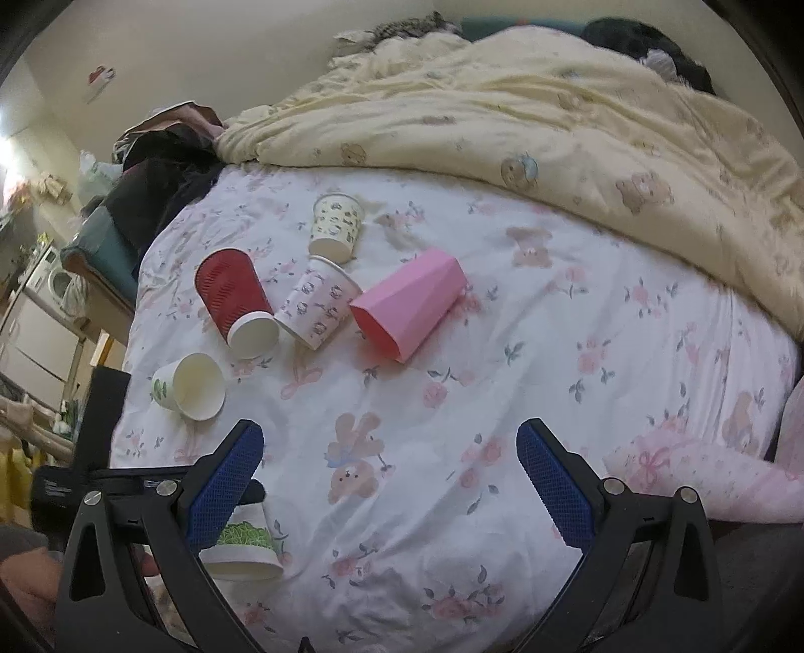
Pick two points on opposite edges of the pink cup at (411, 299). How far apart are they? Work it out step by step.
True span ≈ 5.9 cm
Edge pixels: (393, 273), (433, 329)
Apparent span = √((433 − 393)² + (329 − 273)²) = 69 px
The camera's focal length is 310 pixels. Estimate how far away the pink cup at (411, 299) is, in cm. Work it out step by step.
Distance = focal length × true span / apparent span = 310 × 5.9 / 69 = 26.5 cm
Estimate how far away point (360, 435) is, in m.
0.246
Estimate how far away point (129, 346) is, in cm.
39.8
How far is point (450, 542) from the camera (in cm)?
17.2
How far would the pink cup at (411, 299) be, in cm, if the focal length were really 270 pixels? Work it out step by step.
Distance = focal length × true span / apparent span = 270 × 5.9 / 69 = 23.1 cm
